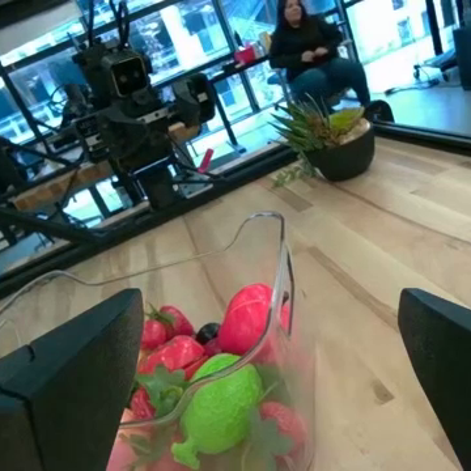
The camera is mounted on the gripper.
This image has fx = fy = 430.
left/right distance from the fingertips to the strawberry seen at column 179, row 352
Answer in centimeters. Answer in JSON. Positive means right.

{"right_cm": -5.5}

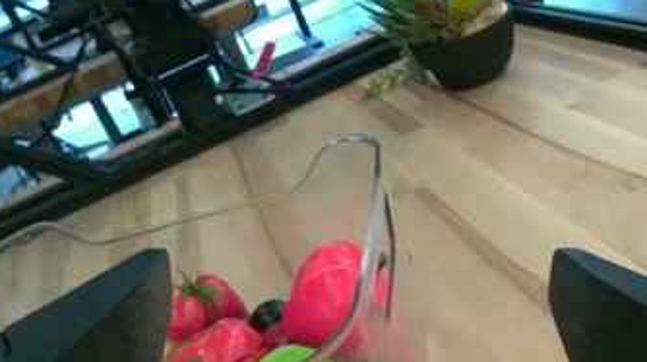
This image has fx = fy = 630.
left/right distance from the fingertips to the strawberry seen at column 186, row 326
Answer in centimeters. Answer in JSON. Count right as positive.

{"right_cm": -8.2}

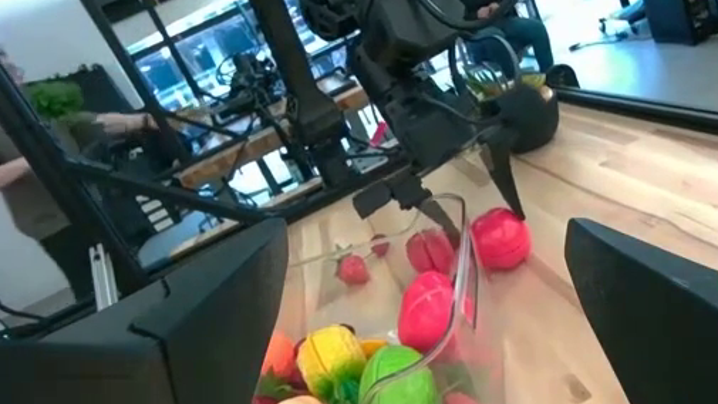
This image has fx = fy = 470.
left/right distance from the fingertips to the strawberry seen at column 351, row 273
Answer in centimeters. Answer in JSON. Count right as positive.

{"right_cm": -5.7}

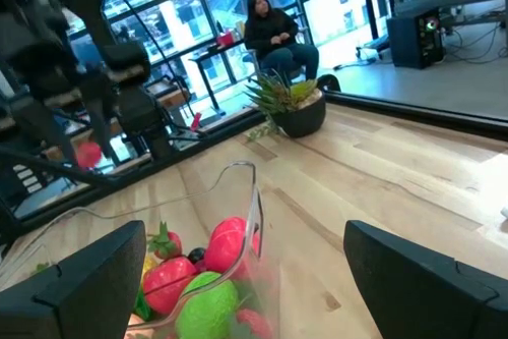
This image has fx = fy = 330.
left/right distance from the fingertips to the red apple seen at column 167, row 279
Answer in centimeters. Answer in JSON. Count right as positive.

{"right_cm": -6.1}

